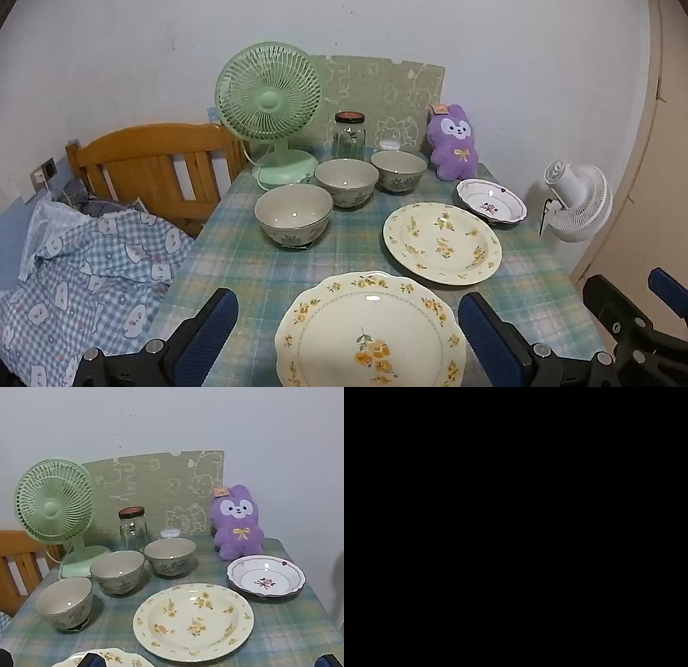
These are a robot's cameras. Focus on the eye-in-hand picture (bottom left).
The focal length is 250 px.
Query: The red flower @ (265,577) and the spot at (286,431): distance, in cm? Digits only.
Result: 45.4
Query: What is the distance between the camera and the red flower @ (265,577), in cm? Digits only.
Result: 55.0
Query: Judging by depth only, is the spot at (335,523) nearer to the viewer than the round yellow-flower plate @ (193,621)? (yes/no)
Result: No
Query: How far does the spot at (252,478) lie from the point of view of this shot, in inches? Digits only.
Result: 29.0
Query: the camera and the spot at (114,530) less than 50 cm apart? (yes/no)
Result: No
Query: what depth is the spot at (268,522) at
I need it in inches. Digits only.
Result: 30.5
